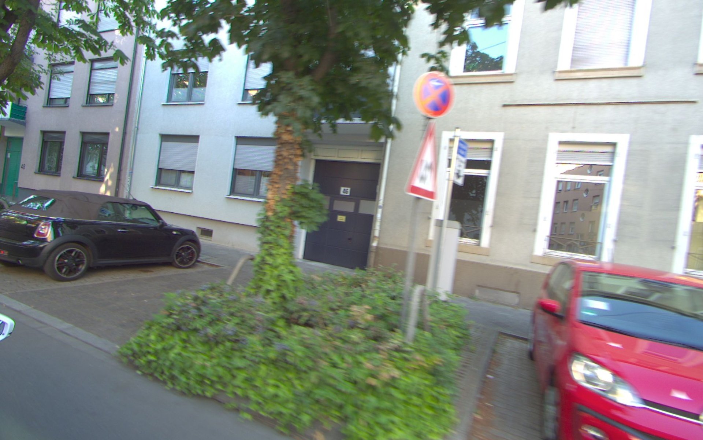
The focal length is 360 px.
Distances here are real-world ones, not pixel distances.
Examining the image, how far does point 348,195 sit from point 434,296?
5.56 m

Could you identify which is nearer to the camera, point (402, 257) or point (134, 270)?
point (134, 270)

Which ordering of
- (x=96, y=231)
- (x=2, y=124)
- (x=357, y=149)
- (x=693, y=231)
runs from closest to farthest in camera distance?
(x=96, y=231) → (x=693, y=231) → (x=357, y=149) → (x=2, y=124)

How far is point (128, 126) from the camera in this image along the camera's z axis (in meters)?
14.1

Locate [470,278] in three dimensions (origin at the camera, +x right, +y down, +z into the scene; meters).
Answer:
(2.78, 1.11, 8.54)

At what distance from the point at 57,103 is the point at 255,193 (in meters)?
13.4

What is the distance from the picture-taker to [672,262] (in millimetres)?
7038

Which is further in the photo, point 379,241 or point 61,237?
point 379,241

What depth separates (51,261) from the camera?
5.70 meters

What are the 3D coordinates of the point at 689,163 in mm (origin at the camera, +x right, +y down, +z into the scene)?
(6497, -1236, 6981)

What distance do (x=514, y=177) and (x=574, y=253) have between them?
2042 mm

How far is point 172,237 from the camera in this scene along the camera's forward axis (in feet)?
25.7

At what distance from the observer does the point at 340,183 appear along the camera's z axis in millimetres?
10926

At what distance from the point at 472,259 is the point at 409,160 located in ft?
9.48

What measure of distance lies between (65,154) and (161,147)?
6.14 m

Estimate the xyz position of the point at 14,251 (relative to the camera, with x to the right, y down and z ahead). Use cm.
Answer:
(-531, 32, 567)

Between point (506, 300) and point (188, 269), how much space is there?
7.34 m

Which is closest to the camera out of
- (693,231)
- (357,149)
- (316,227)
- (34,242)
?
(316,227)

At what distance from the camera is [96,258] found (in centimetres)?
634

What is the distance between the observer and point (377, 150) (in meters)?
10.3

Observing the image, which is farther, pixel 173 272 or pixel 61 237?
pixel 173 272

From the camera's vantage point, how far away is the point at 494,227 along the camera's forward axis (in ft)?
27.6

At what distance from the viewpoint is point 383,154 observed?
9829mm
